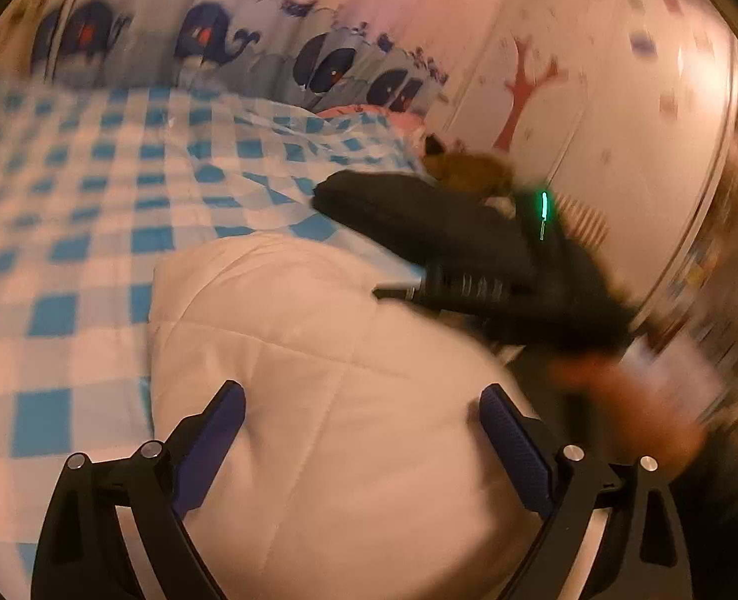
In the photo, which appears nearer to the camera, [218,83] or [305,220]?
[305,220]

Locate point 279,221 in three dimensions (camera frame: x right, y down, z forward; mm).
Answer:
(-135, -119, 447)

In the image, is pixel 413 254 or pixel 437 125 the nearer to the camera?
pixel 413 254

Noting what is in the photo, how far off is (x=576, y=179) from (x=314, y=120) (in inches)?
42.38

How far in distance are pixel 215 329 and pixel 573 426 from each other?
20.8 centimetres

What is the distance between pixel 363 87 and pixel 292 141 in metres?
0.627

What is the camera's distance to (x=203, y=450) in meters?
0.072

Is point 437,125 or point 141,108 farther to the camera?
point 437,125

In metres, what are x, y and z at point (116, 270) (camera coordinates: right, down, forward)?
(-0.266, -0.032, 0.248)

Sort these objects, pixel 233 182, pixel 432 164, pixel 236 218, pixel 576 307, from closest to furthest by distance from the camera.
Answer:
pixel 576 307 → pixel 236 218 → pixel 233 182 → pixel 432 164

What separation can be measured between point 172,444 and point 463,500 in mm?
91

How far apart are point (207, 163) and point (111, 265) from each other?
363mm

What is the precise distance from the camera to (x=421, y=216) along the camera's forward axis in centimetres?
45.5

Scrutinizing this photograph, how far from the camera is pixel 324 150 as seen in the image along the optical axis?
814mm

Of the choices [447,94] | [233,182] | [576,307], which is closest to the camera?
[576,307]

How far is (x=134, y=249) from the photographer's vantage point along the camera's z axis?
0.931ft

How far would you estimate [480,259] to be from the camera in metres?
0.432

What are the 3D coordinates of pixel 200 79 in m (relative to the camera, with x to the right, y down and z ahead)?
(-0.485, -0.648, 0.639)

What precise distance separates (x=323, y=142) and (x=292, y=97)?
24.3 centimetres

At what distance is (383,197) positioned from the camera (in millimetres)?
471

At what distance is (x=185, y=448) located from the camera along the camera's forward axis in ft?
0.217

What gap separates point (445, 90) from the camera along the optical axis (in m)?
1.241

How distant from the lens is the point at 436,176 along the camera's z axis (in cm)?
104.6
